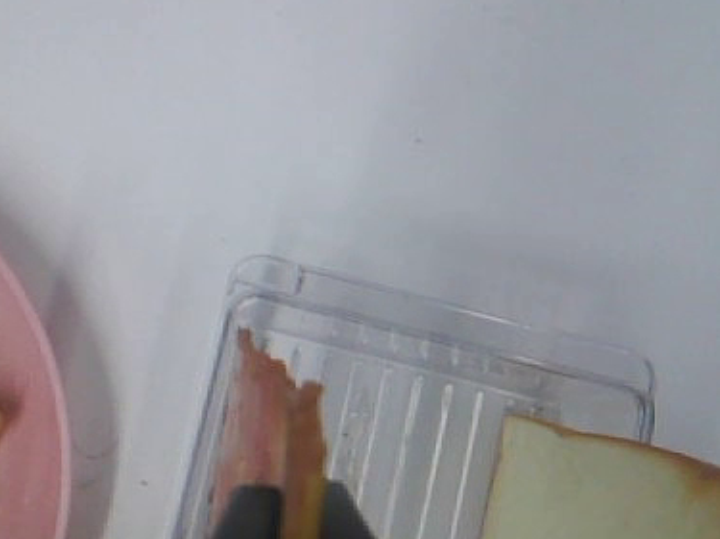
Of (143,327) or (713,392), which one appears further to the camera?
(713,392)

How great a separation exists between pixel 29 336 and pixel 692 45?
9.84 inches

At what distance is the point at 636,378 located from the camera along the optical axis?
34.1 centimetres

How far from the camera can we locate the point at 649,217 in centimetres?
34.8

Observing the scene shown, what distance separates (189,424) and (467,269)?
0.357ft

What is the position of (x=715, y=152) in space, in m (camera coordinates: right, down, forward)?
(0.125, -0.041, 0.355)

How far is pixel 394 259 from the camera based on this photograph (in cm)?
33.0

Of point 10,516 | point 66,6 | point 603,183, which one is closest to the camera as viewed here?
point 10,516

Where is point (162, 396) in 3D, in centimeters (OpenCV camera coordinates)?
(-6.5, 4.2, 31.2)

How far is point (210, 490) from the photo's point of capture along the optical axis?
0.311m

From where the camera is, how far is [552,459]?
293mm

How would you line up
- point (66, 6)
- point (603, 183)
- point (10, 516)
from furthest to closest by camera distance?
point (603, 183), point (66, 6), point (10, 516)

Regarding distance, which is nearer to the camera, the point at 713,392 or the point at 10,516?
the point at 10,516

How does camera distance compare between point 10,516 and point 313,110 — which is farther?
point 313,110

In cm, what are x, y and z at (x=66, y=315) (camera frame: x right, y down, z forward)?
(-9.6, 1.5, 30.9)

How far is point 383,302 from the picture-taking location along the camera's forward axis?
0.327 m

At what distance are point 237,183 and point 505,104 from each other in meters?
0.098

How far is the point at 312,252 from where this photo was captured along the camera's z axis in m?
0.326

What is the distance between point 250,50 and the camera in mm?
329

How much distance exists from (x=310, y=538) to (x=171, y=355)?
0.220m

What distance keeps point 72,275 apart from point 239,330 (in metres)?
0.058

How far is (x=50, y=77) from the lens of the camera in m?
0.316
